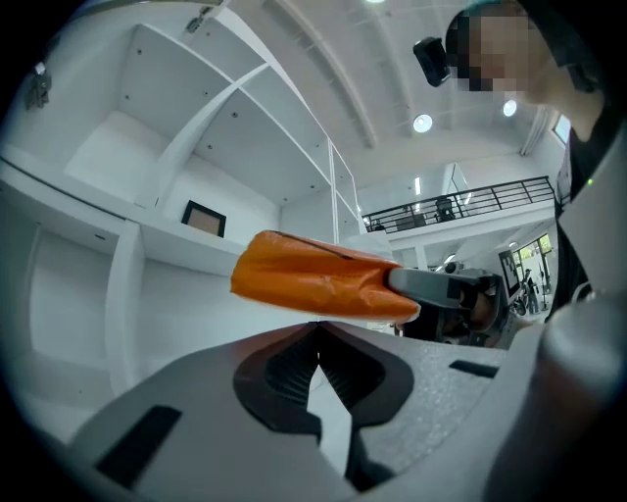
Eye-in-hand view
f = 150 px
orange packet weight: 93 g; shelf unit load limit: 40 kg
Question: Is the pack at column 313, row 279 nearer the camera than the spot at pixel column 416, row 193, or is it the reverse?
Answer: pack at column 313, row 279

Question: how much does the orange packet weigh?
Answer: the orange packet weighs 93 g.

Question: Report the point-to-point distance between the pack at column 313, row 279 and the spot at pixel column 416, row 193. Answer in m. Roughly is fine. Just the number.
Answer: 6.0

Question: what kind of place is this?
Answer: a bright indoor room with white shelving

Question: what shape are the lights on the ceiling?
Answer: round

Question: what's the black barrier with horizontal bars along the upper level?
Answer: railing

